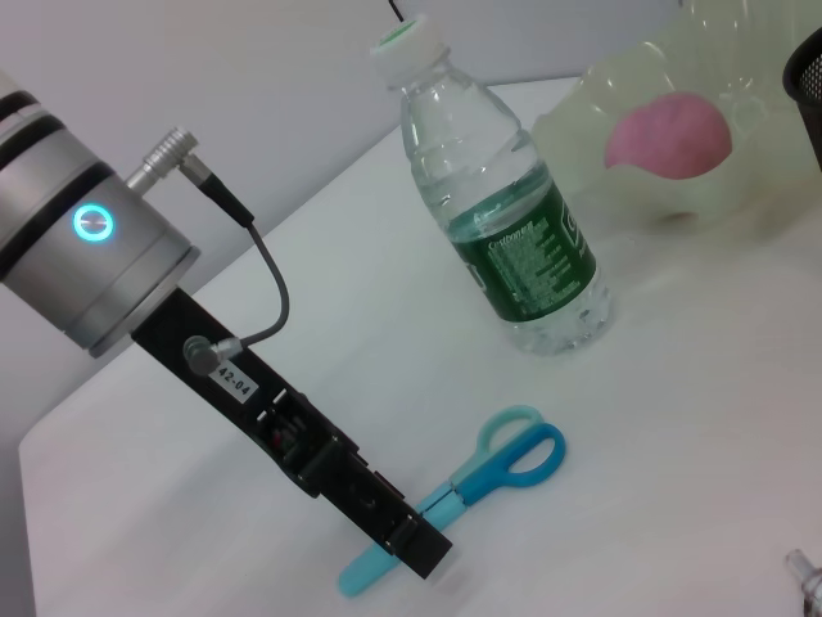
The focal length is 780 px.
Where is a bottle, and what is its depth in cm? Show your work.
Position in the image: (483, 180)
Edges: (400, 26), (573, 347)
Size in the image = sqrt((573 - 400)**2 + (347 - 26)**2) = 365 px
Physical size ~ 18.0 cm
Depth = focal length * physical size / size in the image = 780 * 18.0 / 365 = 38.5 cm
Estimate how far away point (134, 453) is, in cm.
60.9
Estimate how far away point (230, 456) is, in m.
0.520
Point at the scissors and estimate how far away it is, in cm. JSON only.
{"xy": [483, 472], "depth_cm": 35.8}
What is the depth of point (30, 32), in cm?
74.3
